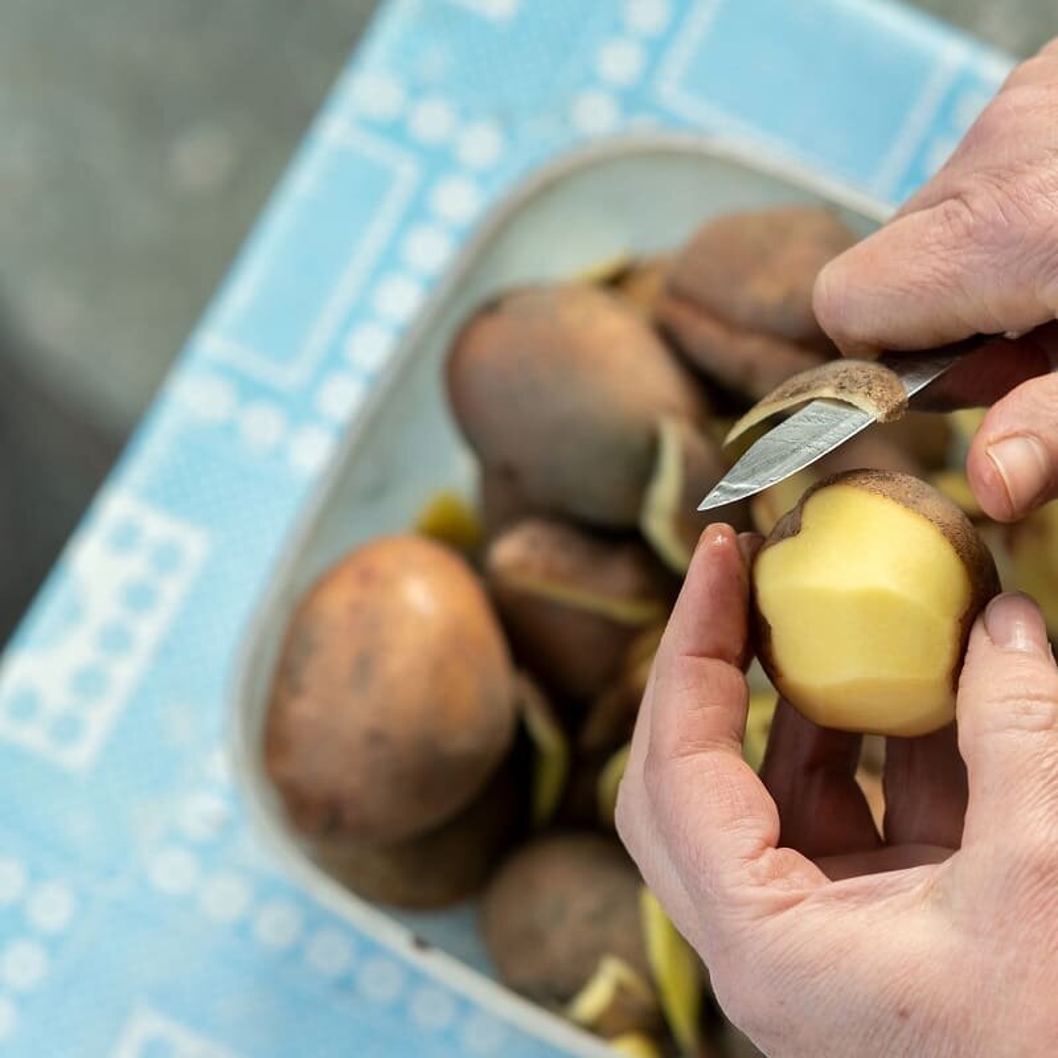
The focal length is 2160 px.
Measured across, the yellow potato flesh near (864, 615) comes to 5.2 cm.
The width of the raw potato near (388, 694) is 6.4 cm.
The picture puts the small paring knife near (819, 429) at a depth of 43.4 cm.
Along the camera's viewing axis, the yellow potato flesh near (864, 615) is 43.4 cm out.
